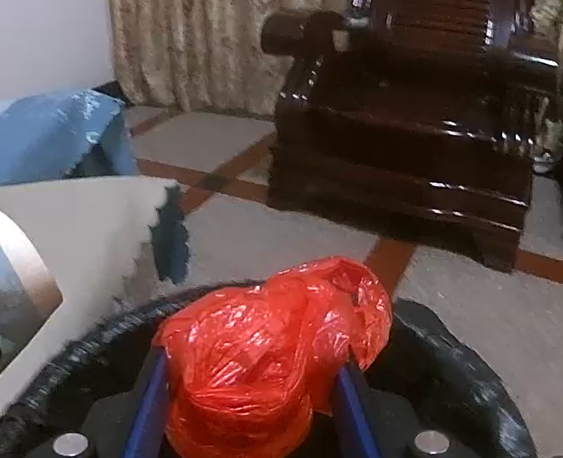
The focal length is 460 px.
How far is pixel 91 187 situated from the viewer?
1.992 ft

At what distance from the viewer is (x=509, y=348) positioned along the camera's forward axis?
3.135 ft

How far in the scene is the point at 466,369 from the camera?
0.284 m

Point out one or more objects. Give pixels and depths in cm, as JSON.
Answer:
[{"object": "bin", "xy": [460, 365], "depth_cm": 28.7}]

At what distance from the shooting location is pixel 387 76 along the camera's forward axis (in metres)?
1.664

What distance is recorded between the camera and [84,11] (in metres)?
2.254

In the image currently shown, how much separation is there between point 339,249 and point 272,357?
1.205 meters

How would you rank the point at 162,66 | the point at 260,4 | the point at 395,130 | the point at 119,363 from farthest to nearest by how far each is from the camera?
the point at 162,66 → the point at 260,4 → the point at 395,130 → the point at 119,363

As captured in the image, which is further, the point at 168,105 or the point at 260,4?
the point at 168,105

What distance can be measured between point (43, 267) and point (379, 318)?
0.120 m

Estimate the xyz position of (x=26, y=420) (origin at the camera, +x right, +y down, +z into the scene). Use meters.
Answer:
(-0.168, 0.128, 0.254)

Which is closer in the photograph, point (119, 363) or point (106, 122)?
point (119, 363)

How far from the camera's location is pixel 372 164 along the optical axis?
1269mm

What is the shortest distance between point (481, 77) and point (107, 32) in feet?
6.905

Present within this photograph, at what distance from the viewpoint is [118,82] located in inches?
103.35

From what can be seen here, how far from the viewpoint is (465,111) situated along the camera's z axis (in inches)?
50.45

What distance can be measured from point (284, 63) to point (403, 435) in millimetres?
2262

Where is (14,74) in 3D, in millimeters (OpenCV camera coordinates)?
(-1333, -792, 1957)
